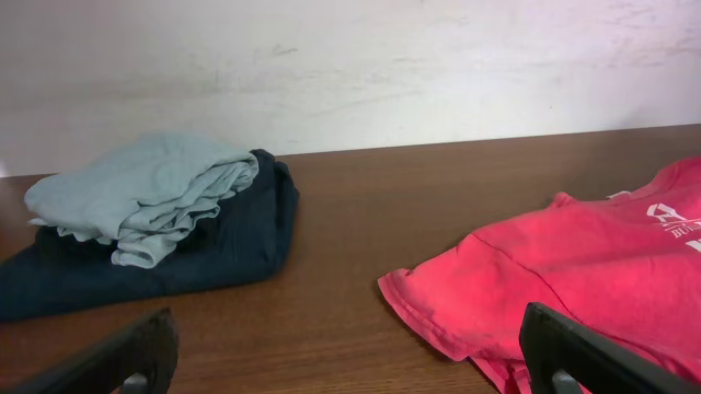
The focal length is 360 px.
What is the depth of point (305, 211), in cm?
46.1
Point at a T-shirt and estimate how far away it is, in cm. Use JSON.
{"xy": [595, 257], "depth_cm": 32.9}
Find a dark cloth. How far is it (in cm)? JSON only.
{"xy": [59, 279], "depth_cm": 31.2}
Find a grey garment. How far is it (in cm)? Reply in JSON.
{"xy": [135, 200], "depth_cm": 32.0}
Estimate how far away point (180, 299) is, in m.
0.34
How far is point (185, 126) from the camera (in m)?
0.58
